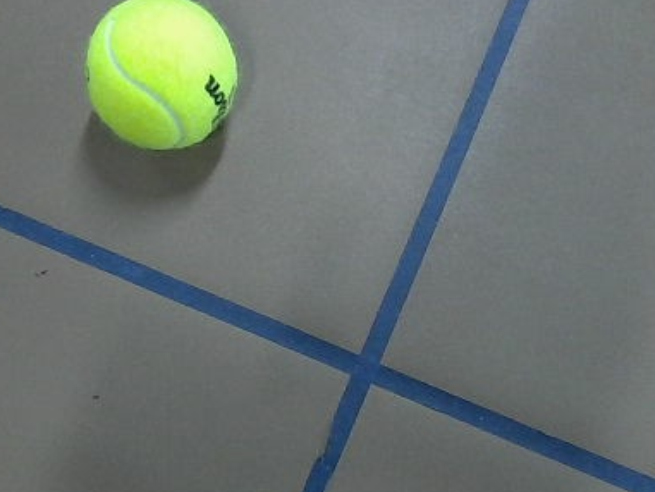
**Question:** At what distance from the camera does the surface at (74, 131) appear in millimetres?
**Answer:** 394 mm

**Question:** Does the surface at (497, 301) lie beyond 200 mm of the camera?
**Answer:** yes

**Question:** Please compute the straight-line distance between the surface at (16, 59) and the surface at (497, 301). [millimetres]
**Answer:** 265 mm

